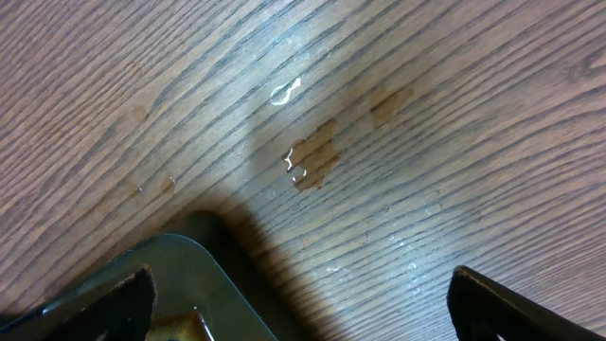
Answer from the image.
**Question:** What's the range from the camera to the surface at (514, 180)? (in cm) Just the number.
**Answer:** 18.3

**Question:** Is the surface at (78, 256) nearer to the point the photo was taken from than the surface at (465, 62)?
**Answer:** no

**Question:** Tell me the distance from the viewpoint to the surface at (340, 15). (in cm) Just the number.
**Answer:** 16.4

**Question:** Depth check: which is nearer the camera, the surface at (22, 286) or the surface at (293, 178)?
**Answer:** surface at (293, 178)

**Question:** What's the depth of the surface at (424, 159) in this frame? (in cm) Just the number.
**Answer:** 18.3

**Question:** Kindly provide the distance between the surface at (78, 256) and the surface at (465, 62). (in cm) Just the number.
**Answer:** 28.7

